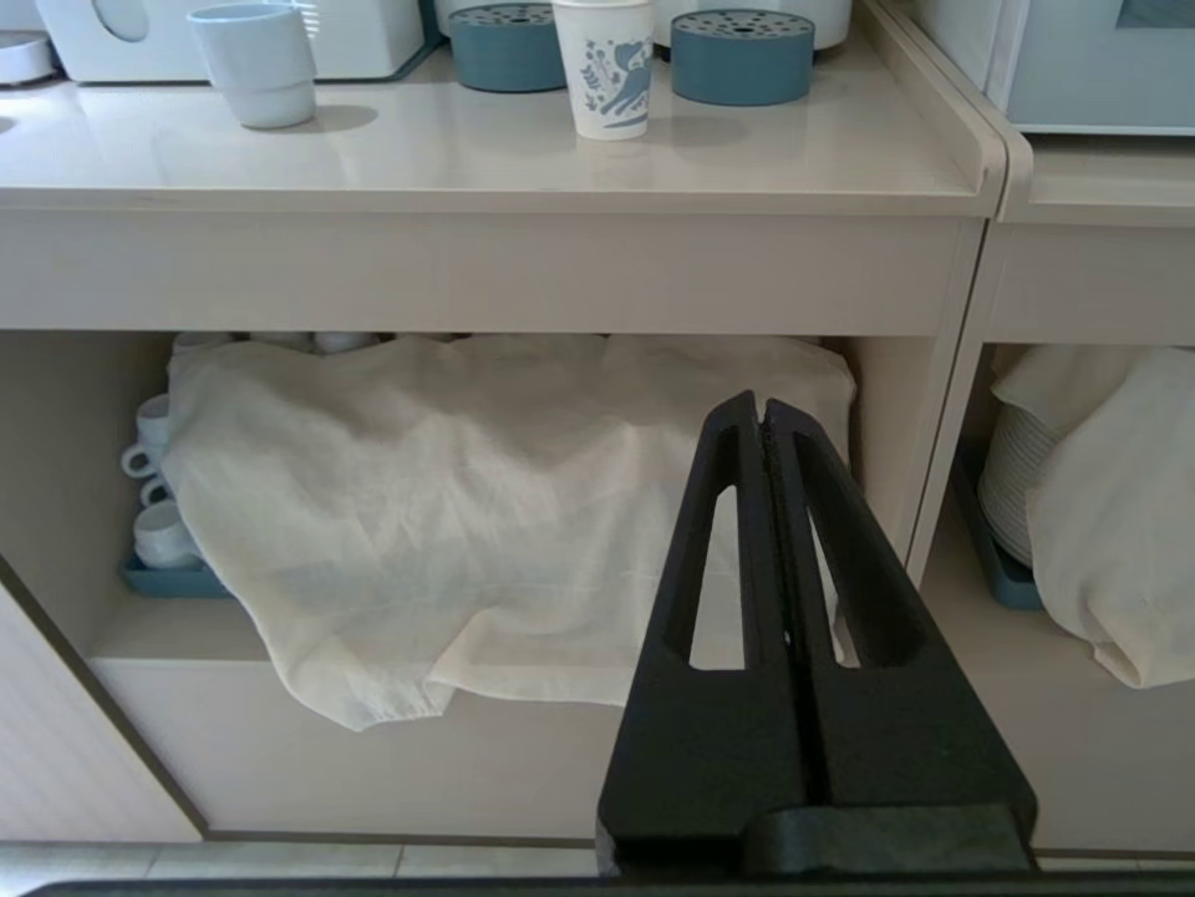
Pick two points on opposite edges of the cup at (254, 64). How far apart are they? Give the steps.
Real size: about 7.3 cm
Edges: (209, 76), (311, 50)
Size in pixels = sqrt((311 - 209)^2 + (76 - 50)^2) = 105 px
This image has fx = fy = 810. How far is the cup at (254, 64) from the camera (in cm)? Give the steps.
Distance from the camera = focal length * real size / size in pixels = 810 * 7.3 / 105 = 56.3 cm
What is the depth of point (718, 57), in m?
0.63
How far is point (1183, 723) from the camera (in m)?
0.86
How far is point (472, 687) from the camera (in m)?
0.81
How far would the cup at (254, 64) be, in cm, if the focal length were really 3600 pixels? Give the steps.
Distance from the camera = focal length * real size / size in pixels = 3600 * 7.3 / 105 = 250.3 cm
